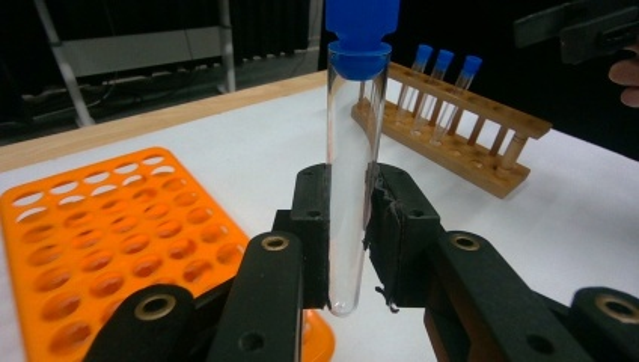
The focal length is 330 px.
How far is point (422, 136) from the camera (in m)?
0.438
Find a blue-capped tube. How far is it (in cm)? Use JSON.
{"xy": [473, 61], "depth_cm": 35.0}
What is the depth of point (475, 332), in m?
0.054
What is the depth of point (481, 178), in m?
0.376
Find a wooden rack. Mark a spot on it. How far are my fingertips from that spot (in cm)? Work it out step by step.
Where the fingertips would meet: at (347, 203), depth ≈ 11.4 cm
Wooden rack: at (489, 169), depth ≈ 38.6 cm
Forward = object depth − fingertip depth = 38.6 − 11.4 = 27.2 cm
Right of the fingertips ≈ 19.1 cm
Down from the fingertips ≈ -2.2 cm
Total distance = √(forward² + right² + down²) = √(27.2² + 19.1² + (-2.2)²) = 33.3 cm
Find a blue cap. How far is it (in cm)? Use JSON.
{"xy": [360, 18], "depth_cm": 5.8}
